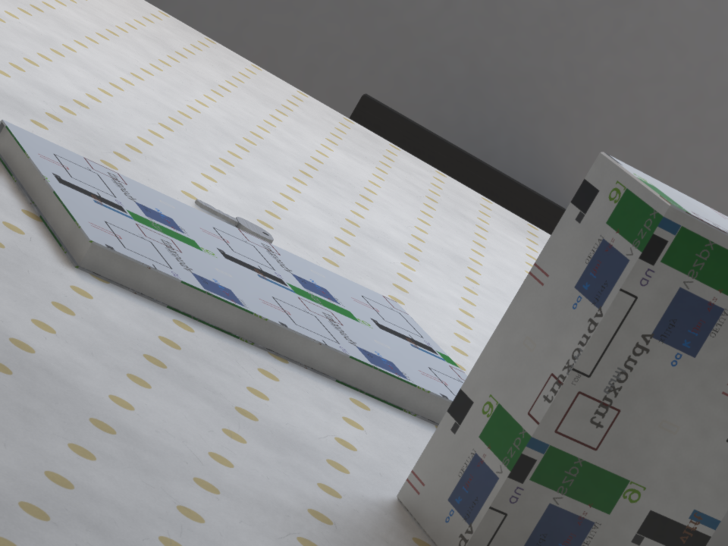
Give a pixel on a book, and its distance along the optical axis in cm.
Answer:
(230, 278), 119.4 cm

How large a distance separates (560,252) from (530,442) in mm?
79

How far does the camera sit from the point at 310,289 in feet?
4.171

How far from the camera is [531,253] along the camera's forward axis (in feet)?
6.298

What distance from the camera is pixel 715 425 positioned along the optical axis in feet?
3.322

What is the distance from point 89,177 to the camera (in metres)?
1.235

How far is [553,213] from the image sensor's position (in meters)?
4.750

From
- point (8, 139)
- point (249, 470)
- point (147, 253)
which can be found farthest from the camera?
point (8, 139)

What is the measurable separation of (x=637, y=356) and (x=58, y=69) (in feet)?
2.144

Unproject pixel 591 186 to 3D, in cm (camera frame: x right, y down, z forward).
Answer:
(8.7, -3.3, 101.5)

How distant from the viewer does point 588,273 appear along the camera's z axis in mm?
995

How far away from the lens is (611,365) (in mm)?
985

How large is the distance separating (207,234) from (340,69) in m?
3.949

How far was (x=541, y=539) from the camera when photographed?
1.003 meters

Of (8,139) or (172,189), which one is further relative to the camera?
(172,189)

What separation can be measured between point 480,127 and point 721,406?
3.946m

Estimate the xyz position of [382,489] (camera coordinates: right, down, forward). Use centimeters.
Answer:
(0.7, 8.6, 104.6)

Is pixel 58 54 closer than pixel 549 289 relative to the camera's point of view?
No
